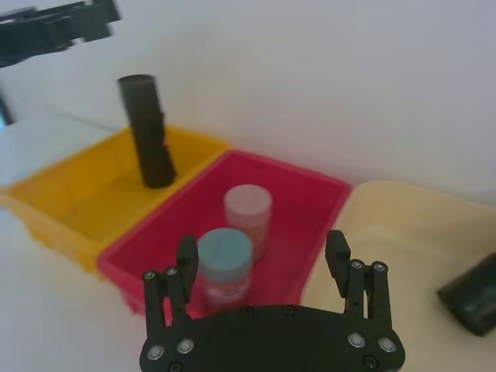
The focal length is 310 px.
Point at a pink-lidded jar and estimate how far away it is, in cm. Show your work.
Position in the image: (246, 201)
Edges: (226, 219), (269, 224)
Size in pixels = sqrt((269 - 226)**2 + (224 - 219)**2) = 43 px
True size ~ 4.6 cm
Depth = focal length * true size / size in pixels = 310 * 4.6 / 43 = 33.2 cm
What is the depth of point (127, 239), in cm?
29.4
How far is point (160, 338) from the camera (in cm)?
10.8
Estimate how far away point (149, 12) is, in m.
0.441
